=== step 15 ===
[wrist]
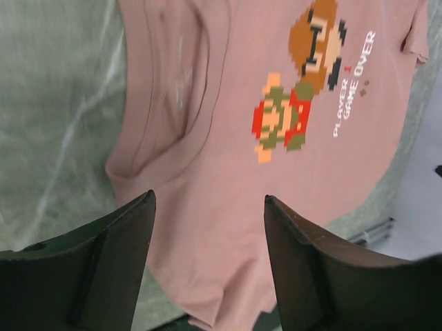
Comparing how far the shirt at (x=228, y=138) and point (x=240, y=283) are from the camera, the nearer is the shirt at (x=228, y=138).
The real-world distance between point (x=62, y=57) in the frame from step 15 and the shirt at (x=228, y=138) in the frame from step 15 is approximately 0.151 meters.
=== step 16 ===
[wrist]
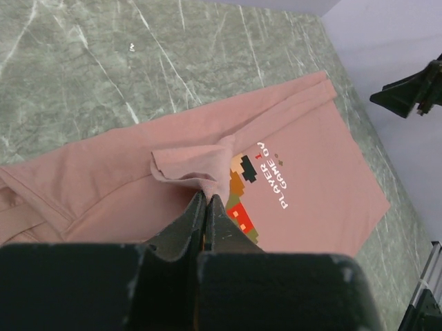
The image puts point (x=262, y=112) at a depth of 0.467 meters.
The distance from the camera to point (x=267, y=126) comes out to 0.461 meters.
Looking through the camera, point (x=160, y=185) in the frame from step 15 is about 0.231 meters away.
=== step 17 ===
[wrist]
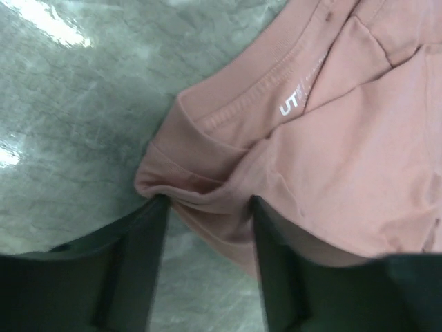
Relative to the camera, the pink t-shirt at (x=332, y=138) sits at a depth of 0.189 meters.
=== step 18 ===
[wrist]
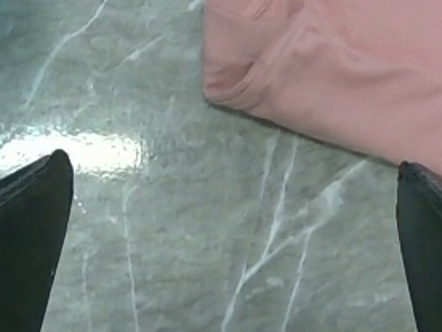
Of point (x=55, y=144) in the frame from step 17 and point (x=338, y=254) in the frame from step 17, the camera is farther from point (x=55, y=144) in the frame from step 17.
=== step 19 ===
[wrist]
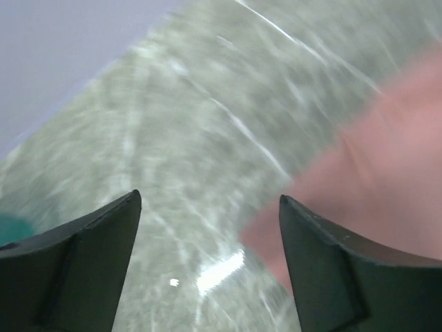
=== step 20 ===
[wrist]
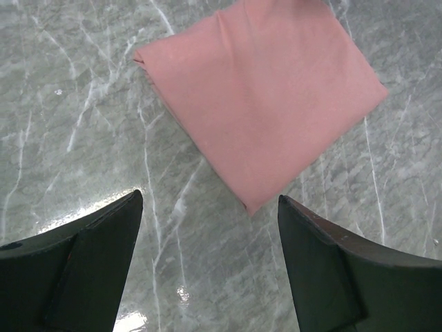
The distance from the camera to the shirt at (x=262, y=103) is 0.323 meters.
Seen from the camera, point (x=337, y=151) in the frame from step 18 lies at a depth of 0.351 meters.
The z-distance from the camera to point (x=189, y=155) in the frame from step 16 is 0.321 meters.
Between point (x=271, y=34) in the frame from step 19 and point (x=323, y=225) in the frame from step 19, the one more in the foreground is point (x=323, y=225) in the frame from step 19.
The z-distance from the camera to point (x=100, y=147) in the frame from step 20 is 0.288 meters.
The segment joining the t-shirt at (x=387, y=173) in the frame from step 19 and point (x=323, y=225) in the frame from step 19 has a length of 0.136 meters.
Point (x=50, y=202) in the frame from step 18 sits 0.140 meters from the camera.
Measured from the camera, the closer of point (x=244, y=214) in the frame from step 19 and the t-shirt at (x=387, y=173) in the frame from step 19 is the t-shirt at (x=387, y=173) in the frame from step 19.
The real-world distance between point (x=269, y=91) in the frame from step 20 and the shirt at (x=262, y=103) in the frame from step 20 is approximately 0.022 meters.
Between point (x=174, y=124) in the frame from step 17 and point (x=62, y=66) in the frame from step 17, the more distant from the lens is point (x=174, y=124) in the frame from step 17.
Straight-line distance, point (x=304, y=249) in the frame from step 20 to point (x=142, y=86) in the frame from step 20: 0.270 meters.
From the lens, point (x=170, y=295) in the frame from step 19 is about 0.257 meters away.
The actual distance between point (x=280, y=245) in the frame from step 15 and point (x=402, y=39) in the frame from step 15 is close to 0.506 meters.
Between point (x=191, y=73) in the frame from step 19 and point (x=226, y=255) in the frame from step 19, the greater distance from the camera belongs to point (x=191, y=73) in the frame from step 19.
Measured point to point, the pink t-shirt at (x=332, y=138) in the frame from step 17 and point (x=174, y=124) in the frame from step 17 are 0.113 meters apart.
